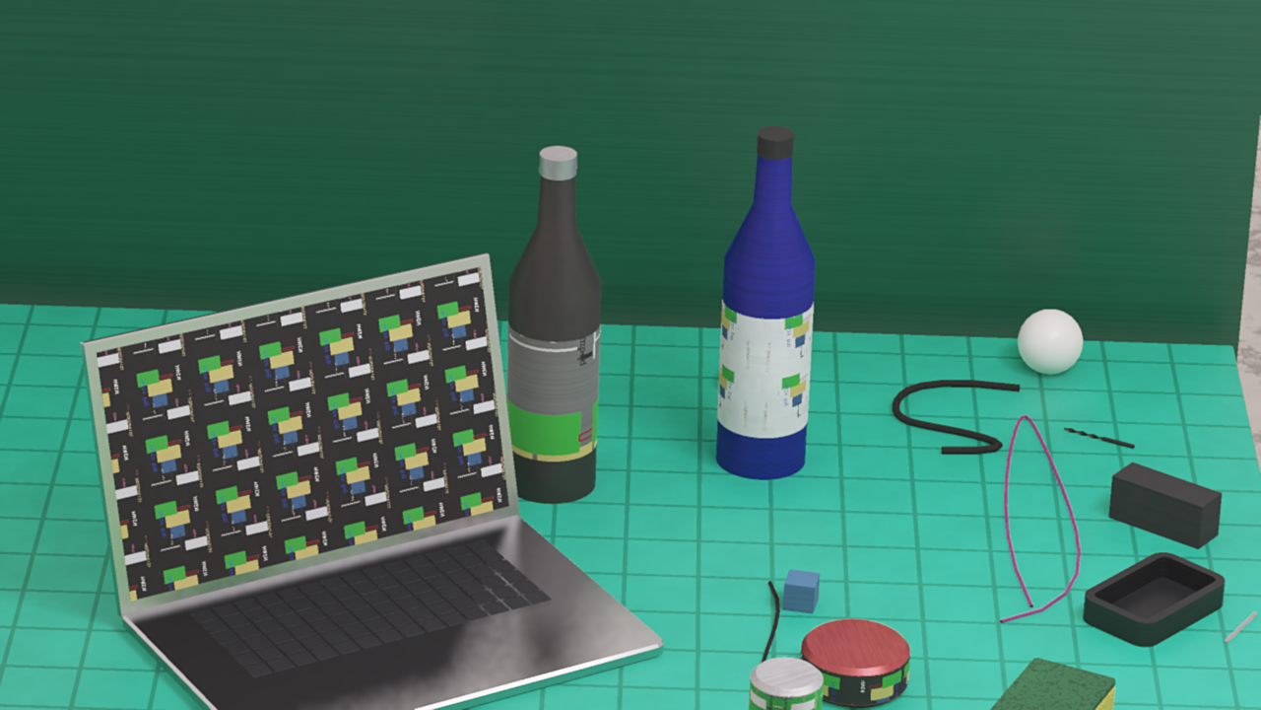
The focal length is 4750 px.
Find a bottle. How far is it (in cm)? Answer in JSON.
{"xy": [554, 346], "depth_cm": 387.8}
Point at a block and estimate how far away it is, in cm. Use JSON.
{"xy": [1164, 505], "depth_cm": 391.0}
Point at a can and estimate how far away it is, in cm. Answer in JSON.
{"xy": [858, 662], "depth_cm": 365.4}
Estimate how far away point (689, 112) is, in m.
4.200
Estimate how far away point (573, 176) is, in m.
3.843
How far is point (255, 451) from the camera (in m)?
3.771
